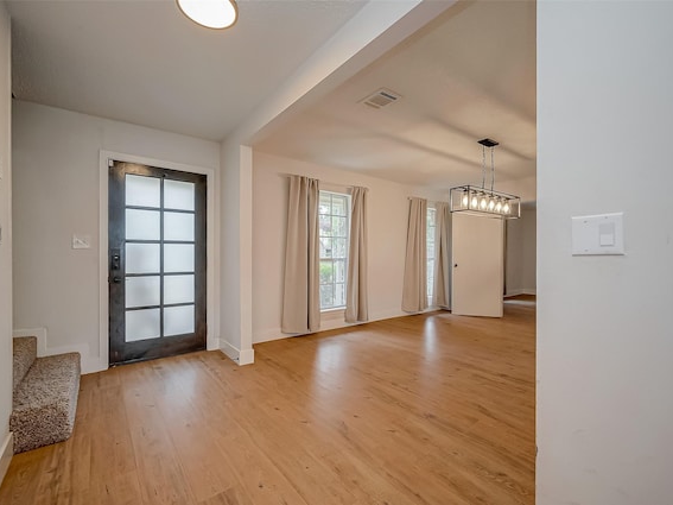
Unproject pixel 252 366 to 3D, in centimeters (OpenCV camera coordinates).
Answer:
(-86, 116, 299)

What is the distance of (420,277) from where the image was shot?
570 centimetres

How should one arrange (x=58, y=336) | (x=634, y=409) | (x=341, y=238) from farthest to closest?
(x=341, y=238) → (x=58, y=336) → (x=634, y=409)

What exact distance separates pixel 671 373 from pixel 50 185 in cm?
399

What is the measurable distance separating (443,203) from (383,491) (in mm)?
5636

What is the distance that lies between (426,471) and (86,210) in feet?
11.5

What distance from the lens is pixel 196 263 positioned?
341 centimetres

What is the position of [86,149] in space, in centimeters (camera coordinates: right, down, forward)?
(-240, -99, 280)

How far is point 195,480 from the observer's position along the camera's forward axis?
149 cm

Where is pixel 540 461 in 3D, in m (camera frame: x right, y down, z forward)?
(0.61, 0.63, 0.89)

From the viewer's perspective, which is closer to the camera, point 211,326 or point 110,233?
point 110,233

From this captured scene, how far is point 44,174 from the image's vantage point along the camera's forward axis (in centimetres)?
263

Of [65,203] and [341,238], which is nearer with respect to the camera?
[65,203]

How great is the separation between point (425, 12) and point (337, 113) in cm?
149

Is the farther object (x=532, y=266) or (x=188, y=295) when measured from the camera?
(x=532, y=266)

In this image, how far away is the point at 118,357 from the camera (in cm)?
294

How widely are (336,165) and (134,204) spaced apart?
2.65 m

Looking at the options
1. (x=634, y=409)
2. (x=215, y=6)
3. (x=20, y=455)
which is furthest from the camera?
(x=20, y=455)

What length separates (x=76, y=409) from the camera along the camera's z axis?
211 cm

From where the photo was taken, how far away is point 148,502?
4.46ft

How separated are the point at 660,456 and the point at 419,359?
2680 mm

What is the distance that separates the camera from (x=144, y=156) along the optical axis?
10.1 feet

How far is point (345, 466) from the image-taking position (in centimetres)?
160
